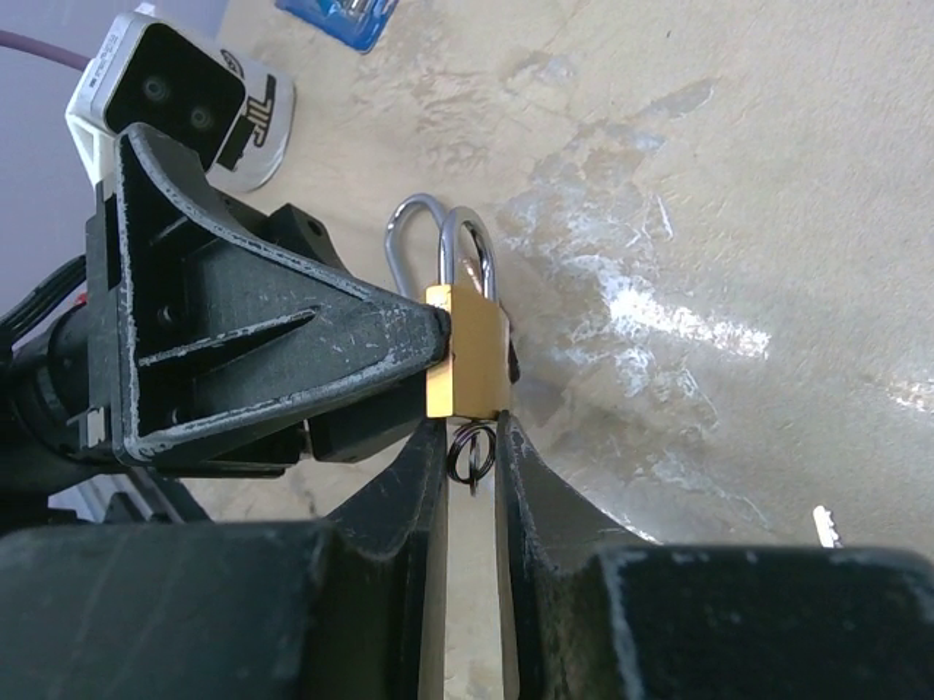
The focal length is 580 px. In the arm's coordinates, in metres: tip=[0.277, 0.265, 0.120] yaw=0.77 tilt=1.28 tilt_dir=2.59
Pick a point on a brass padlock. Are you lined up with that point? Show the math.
Brass padlock: pixel (469, 387)
Spot straight below the gripper: (646, 467)
Gap right in the image ~ 0.010 m (as if seen from straight overhead; perspective puts the point's pixel left of the landing spot)
Gap up in the image ~ 0.006 m
Image right, in the arm's axes = (cos(yaw), sin(yaw)) = (cos(0.77), sin(0.77)) = (0.718, 0.696)
Image up, in the arm's axes = (-sin(yaw), cos(yaw)) = (-0.696, 0.718)
Move = gap right * image right + gap up * image up = 0.010 * (0.718, 0.696) + 0.006 * (-0.696, 0.718) = (0.003, 0.011) m
Goal = tip + move = (0.277, 0.265) + (0.003, 0.011) = (0.280, 0.276) m
Distance to move = sqrt(0.003**2 + 0.011**2) = 0.011 m
Lined up (within 0.02 m)? 0.011 < 0.02, so yes
